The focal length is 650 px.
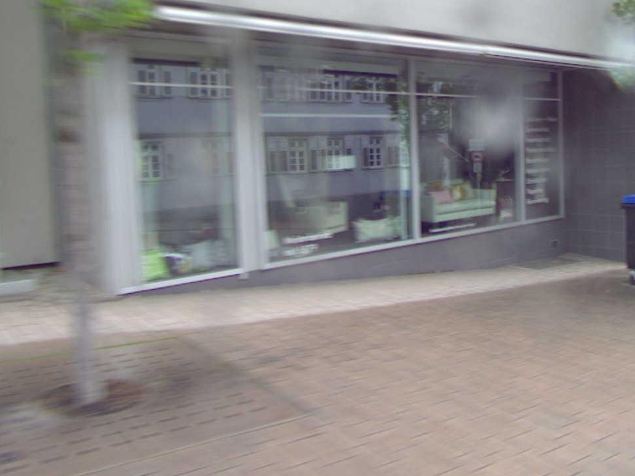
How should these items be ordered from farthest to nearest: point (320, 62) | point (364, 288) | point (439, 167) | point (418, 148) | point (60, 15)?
point (439, 167), point (418, 148), point (320, 62), point (364, 288), point (60, 15)

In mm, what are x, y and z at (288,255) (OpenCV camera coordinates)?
(-356, 216, 8604)

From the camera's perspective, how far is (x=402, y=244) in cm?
972

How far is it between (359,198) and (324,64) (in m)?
5.29

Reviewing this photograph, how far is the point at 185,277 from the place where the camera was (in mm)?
7599

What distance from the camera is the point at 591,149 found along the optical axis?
11924 mm

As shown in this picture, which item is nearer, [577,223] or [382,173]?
[382,173]

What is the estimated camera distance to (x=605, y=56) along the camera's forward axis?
10.4 meters

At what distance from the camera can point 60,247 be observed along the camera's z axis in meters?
7.93

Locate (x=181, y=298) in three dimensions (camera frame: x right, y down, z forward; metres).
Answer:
(-1.44, 0.62, 7.21)

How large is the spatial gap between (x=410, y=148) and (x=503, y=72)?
9.12ft

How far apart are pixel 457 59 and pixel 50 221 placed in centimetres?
631

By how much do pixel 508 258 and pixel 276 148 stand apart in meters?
4.55

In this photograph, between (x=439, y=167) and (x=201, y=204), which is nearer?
(x=201, y=204)

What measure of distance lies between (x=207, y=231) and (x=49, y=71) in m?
2.62

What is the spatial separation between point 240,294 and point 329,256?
173 centimetres

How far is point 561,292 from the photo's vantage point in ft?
27.8

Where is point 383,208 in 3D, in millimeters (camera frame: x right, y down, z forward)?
(1152, -501, 11176)

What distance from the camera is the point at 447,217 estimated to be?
10.5 m

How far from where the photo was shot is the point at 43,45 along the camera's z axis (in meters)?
7.70

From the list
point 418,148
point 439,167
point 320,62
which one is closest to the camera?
point 320,62

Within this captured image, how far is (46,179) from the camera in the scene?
787 centimetres
